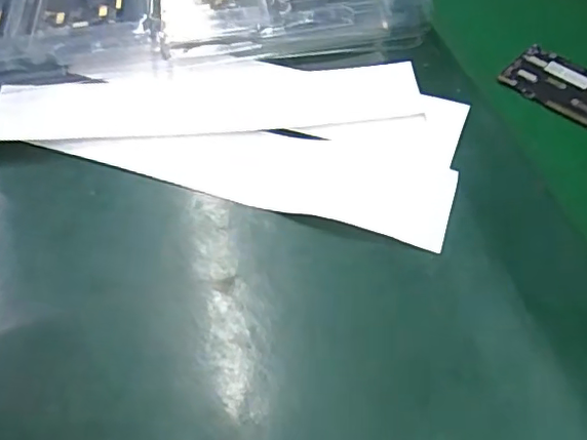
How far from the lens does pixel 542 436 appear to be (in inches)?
7.53

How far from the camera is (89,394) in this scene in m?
0.213

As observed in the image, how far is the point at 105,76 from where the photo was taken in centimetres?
31.6

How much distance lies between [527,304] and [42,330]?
184 millimetres

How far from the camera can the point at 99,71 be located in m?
0.313

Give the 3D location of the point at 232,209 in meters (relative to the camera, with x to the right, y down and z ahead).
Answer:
(-0.027, -0.005, 0.261)

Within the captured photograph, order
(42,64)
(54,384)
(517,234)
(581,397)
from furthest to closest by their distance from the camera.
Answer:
(42,64), (517,234), (54,384), (581,397)

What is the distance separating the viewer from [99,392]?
0.698ft

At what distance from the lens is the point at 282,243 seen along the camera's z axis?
246 mm

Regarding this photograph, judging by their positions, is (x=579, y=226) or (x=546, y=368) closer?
(x=546, y=368)

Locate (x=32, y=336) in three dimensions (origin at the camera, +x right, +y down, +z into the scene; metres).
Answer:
(-0.098, 0.043, 0.229)

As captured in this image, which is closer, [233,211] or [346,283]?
[346,283]

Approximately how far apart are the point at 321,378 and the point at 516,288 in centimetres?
8.2

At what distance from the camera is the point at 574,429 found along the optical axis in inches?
7.51

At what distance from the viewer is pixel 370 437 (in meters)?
0.197

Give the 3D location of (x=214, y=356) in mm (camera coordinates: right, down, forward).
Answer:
(-28, 49, 219)

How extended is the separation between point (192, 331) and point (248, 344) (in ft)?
0.073

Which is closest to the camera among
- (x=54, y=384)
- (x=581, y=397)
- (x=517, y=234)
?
(x=581, y=397)

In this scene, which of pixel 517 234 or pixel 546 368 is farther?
pixel 517 234

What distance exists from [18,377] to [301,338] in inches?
4.01

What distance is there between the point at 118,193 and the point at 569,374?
7.91 inches

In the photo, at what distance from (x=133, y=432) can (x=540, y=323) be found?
0.148 meters

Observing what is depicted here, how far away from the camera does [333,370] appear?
21.1cm
